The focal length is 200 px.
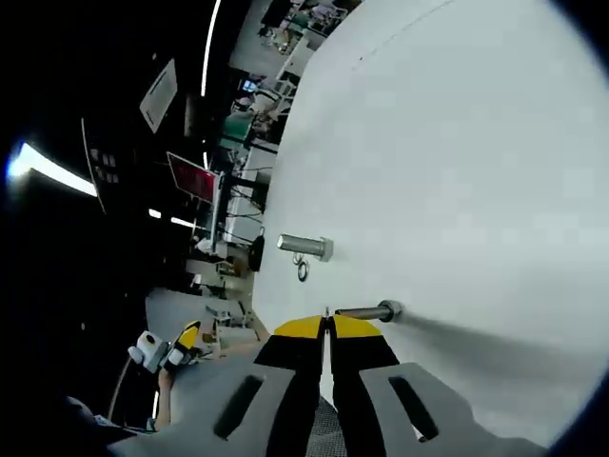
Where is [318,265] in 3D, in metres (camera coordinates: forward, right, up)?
(0.290, -0.001, -0.056)

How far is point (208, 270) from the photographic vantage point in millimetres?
4412

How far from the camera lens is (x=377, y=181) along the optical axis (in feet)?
0.702

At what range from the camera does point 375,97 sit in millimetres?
240

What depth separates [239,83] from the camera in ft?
12.270

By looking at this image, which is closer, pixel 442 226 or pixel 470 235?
pixel 470 235

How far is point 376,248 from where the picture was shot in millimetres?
196

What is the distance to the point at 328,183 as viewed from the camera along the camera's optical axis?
0.313m

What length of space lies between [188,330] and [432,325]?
425mm

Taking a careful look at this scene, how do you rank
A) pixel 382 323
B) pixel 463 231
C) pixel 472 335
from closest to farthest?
pixel 472 335, pixel 463 231, pixel 382 323

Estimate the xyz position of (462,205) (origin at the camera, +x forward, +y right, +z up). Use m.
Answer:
(0.122, 0.108, 0.016)

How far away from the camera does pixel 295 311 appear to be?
0.326 meters

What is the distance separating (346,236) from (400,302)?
109 mm

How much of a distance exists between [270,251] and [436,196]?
445mm

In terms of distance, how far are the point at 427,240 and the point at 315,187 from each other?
0.241 m

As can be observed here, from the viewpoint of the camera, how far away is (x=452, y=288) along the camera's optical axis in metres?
0.117

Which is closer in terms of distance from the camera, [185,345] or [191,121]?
[185,345]

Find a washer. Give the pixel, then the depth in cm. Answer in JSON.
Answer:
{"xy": [302, 269], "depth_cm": 33.2}
